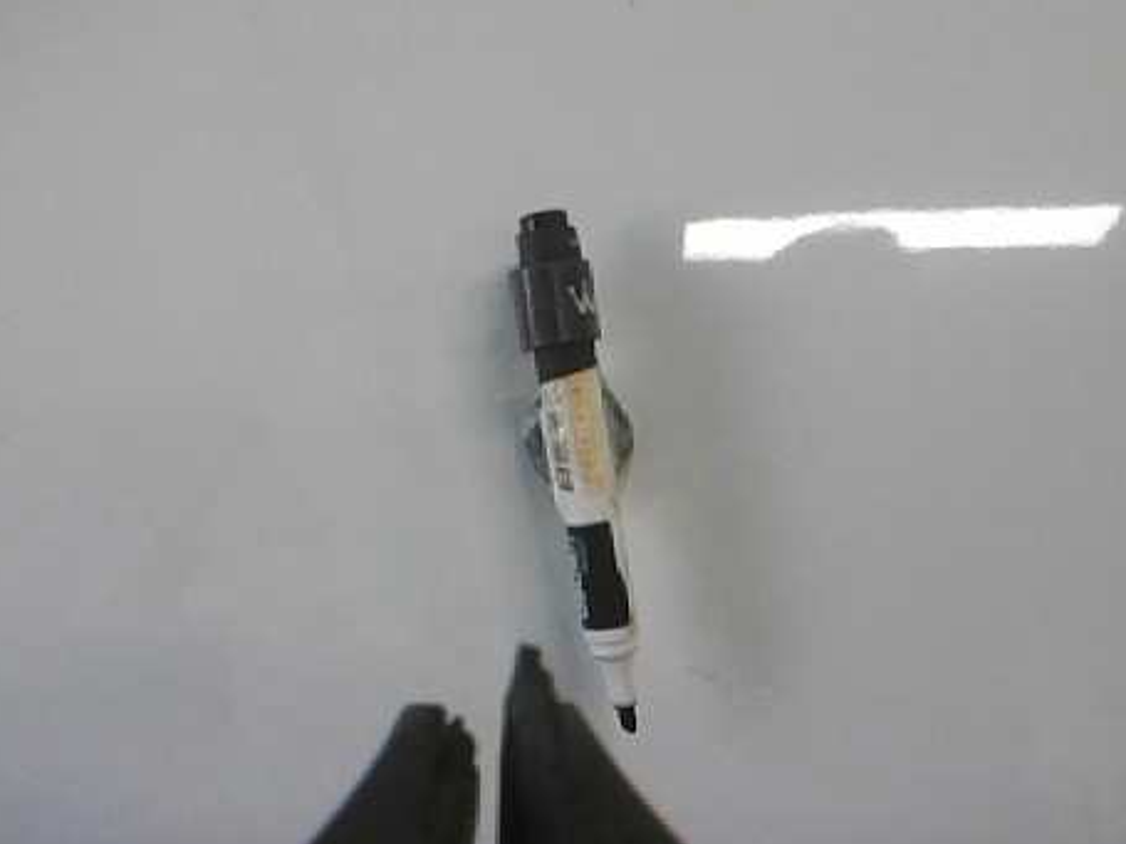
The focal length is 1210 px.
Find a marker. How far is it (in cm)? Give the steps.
Pixel: (553, 280)
Opposite edges: (542, 214), (620, 720)
Span in the image = sqrt((620 - 542)^2 + (720 - 214)^2) = 512 px
Physical span ≈ 13.6 cm
Distance = focal length * physical span / span in the image = 1210 * 13.6 / 512 = 32.1 cm
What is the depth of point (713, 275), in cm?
33.3
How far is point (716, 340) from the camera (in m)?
0.335
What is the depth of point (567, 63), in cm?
32.9
